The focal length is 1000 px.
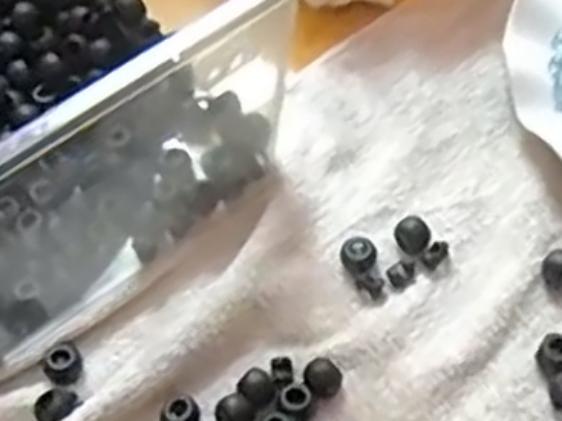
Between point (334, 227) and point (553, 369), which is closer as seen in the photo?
point (553, 369)

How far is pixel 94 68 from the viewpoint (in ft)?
1.57

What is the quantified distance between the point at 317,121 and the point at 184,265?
0.307 feet

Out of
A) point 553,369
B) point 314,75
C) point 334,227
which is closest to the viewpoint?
point 553,369

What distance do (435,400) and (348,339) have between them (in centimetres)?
4.3

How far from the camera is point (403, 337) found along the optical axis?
0.41m

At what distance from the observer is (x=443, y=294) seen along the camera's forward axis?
420 millimetres

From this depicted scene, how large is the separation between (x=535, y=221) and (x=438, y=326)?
6.6 cm

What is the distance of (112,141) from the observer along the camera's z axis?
0.46m

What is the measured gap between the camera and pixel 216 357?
40.2 cm

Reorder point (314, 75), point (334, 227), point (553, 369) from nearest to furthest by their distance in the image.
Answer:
1. point (553, 369)
2. point (334, 227)
3. point (314, 75)

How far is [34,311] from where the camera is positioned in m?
0.42

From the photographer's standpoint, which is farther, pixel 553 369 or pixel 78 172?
pixel 78 172

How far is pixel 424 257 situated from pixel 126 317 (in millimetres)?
129

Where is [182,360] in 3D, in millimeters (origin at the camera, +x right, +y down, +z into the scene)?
(-39, 60, 398)

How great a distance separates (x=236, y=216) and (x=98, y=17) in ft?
0.41

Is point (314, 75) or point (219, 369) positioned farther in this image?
point (314, 75)

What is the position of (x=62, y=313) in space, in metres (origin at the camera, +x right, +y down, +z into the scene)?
(-0.092, 0.043, 0.419)

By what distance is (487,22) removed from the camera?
1.651 ft

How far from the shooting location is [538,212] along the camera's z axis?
43.4 centimetres

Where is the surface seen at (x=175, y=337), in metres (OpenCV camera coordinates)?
(-0.042, 0.051, 0.398)

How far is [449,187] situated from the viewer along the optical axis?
0.45 metres

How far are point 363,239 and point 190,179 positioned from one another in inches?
3.10
